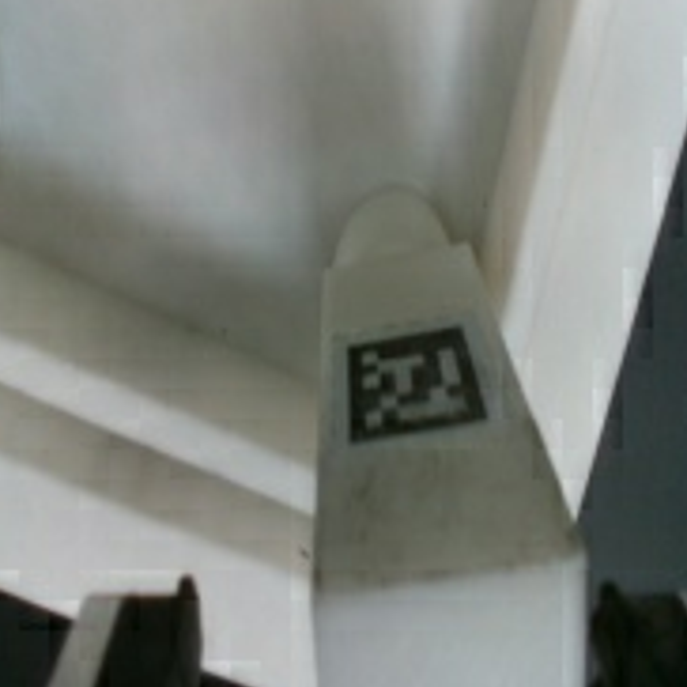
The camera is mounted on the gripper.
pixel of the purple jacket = no purple jacket in view
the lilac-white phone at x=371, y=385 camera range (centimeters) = not in frame
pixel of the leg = x=432, y=473
